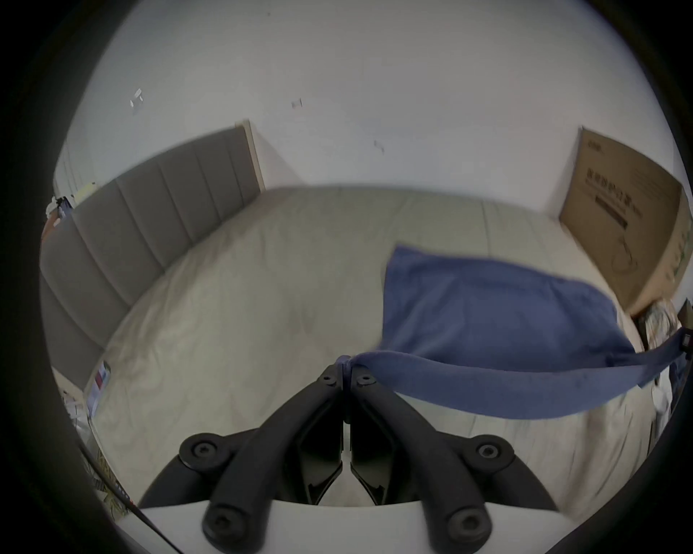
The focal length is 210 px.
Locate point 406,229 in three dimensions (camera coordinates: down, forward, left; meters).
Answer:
(-0.127, 0.510, -0.157)

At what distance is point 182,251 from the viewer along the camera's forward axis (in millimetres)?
543

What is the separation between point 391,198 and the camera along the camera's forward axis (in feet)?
2.226

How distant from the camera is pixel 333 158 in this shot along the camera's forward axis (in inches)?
30.72

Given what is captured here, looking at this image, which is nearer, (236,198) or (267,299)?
(267,299)

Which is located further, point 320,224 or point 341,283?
point 320,224

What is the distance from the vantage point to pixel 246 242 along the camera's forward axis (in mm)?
527

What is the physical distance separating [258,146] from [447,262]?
0.966m

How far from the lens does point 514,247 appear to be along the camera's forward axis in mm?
429

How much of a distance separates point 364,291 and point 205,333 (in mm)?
305

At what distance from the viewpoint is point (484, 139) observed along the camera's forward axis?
0.545 meters

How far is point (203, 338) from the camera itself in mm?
300

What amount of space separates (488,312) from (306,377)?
0.309m

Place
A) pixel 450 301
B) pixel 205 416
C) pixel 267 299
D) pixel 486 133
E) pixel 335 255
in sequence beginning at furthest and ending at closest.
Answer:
1. pixel 486 133
2. pixel 335 255
3. pixel 267 299
4. pixel 450 301
5. pixel 205 416

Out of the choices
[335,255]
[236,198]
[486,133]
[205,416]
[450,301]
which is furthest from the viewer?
[236,198]

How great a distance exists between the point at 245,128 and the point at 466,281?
1.049m

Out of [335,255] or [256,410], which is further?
[335,255]

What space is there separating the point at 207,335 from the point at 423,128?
909mm

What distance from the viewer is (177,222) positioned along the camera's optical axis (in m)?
0.504

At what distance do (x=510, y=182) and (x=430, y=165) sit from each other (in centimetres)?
36.4

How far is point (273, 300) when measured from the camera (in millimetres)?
357

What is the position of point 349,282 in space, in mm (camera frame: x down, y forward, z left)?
(8, 378, -6)

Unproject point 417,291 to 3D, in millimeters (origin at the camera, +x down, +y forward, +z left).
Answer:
(24, 341, -123)
